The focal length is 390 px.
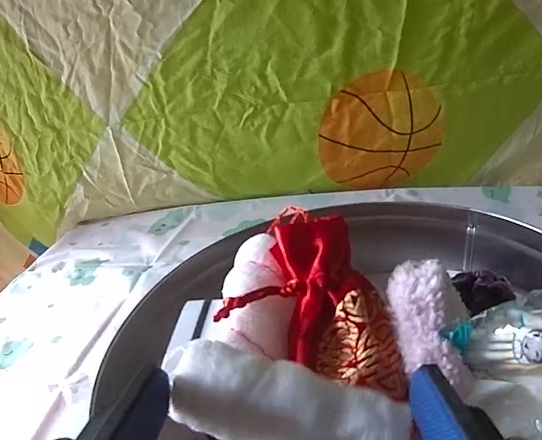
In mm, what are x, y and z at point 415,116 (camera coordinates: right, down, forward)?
(157, -118, 399)

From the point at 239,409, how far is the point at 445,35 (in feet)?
1.32

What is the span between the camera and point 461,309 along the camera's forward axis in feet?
0.52

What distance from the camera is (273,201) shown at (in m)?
0.47

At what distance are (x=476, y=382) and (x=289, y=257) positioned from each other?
100 mm

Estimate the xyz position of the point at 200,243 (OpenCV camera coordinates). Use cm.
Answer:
(-7.7, 2.4, 41.6)

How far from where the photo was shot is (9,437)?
190 millimetres

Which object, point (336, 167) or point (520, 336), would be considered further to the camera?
point (336, 167)

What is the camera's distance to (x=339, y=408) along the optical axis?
10.2 centimetres

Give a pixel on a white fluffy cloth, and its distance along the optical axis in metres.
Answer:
(287, 419), 0.103 metres

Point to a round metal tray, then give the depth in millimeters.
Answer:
[122,343], 168 millimeters

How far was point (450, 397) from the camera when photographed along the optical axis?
0.08m

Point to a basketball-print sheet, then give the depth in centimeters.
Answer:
[300,26], 36.9 centimeters

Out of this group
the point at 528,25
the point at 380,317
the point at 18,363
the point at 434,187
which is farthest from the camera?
the point at 434,187

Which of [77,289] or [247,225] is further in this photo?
[247,225]

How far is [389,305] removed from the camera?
16.2 centimetres

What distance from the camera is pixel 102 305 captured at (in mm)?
328

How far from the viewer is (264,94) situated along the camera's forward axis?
40.9 cm

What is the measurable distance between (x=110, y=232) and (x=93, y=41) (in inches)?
9.84

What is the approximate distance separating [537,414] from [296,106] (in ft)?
1.20
